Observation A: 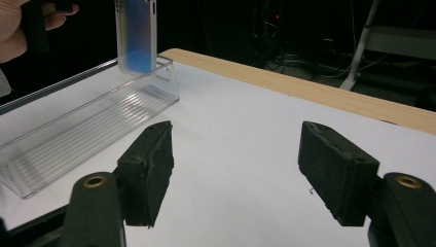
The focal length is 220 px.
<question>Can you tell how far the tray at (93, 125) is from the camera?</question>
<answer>35.3 centimeters.</answer>
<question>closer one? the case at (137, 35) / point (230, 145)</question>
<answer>Point (230, 145).</answer>
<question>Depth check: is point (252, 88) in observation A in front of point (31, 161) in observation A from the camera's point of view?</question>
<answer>No.</answer>
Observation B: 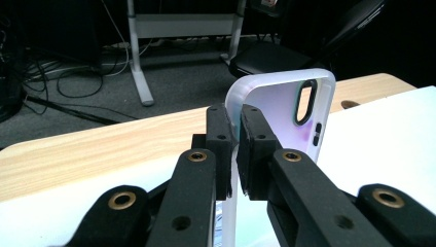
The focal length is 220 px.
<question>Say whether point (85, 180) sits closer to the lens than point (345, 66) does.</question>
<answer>Yes.</answer>
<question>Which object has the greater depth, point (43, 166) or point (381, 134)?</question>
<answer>Point (381, 134).</answer>
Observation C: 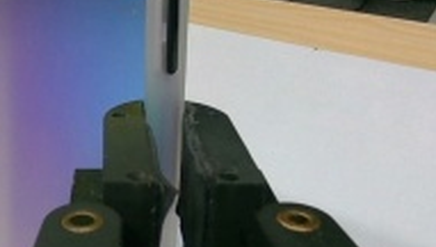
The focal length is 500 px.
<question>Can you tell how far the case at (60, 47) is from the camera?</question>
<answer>15.6 centimeters.</answer>
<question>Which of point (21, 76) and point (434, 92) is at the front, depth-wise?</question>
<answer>Point (21, 76).</answer>
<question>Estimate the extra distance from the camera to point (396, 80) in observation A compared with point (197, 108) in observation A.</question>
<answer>115.0 centimeters.</answer>
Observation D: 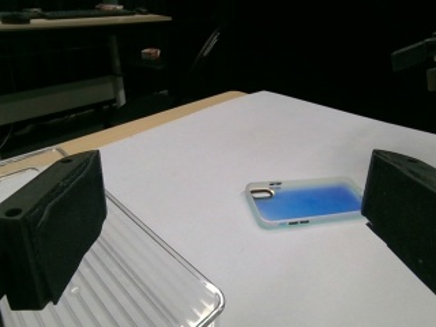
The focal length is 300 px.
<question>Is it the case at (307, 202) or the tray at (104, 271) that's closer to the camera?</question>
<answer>The tray.</answer>
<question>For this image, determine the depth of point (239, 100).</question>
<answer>68.6 centimeters.</answer>
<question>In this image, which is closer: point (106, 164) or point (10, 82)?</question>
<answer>Point (106, 164).</answer>
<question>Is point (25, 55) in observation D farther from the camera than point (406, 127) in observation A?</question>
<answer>Yes.</answer>
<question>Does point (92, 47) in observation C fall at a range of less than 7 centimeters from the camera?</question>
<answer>No.</answer>
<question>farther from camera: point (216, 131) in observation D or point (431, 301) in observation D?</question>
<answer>Point (216, 131) in observation D.</answer>
